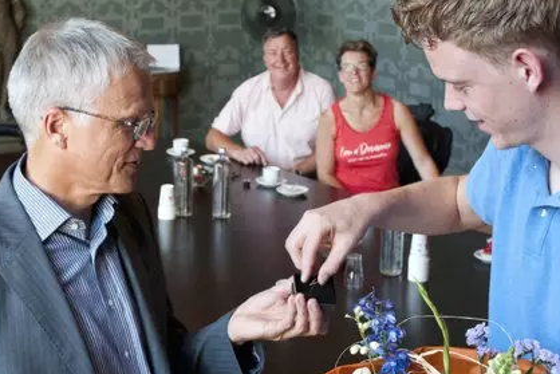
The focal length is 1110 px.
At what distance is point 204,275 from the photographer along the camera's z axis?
12.6ft

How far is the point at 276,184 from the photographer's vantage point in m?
5.06

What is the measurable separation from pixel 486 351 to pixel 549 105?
38cm

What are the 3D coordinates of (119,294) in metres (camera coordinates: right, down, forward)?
(-0.30, 0.20, 2.10)

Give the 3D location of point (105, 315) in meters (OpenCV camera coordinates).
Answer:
(-0.33, 0.24, 2.06)

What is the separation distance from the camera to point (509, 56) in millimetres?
1598

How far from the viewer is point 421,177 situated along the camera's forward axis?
5.68 metres

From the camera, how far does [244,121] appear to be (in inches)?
246

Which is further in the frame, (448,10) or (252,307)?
(252,307)

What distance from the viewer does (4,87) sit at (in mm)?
7886

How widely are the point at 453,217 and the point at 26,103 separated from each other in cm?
86

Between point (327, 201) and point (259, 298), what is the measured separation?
2701 mm

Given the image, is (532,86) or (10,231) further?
(10,231)

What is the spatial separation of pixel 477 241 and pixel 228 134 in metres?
2.38

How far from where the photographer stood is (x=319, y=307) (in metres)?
1.98

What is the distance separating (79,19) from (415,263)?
1.92 m

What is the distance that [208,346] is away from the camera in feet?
7.45

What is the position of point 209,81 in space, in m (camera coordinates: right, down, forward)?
(-0.57, -0.86, 9.10)

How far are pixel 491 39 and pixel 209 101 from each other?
25.0 feet

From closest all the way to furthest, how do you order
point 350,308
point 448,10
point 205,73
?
point 448,10, point 350,308, point 205,73

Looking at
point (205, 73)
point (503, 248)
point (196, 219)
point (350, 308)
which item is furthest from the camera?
point (205, 73)

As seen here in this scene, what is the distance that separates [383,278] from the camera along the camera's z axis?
149 inches

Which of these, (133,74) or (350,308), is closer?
(133,74)
